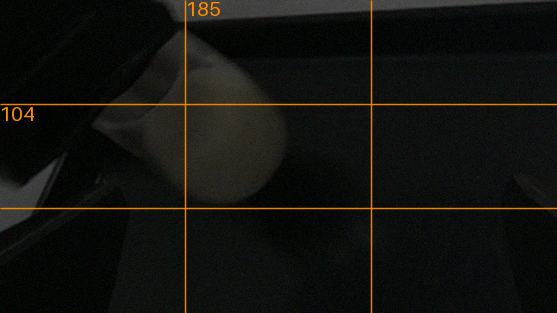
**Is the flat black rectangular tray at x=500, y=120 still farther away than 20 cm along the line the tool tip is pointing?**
no

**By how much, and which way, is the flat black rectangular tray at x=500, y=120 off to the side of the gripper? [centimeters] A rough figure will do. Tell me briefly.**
From here, 9 cm to the right.

